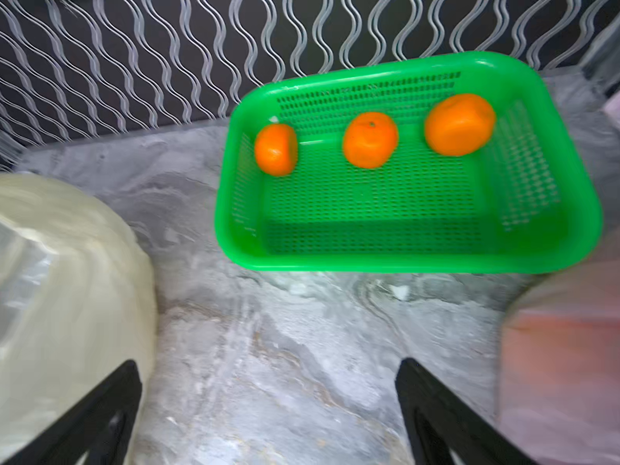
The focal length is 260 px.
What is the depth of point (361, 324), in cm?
32.9
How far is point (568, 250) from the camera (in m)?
0.232
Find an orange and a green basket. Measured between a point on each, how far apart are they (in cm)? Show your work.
Orange: pixel (459, 123), depth ≈ 33.3 cm
Green basket: pixel (500, 209), depth ≈ 33.0 cm
Gap across the image ≈ 11.5 cm
Depth gap = 33.3 - 33.0 = 0.3 cm
Straight-line distance = sqrt(gap across the image^2 + depth gap^2) = sqrt(11.5^2 + 0.3^2) = 11.5 cm
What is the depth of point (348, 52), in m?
0.439
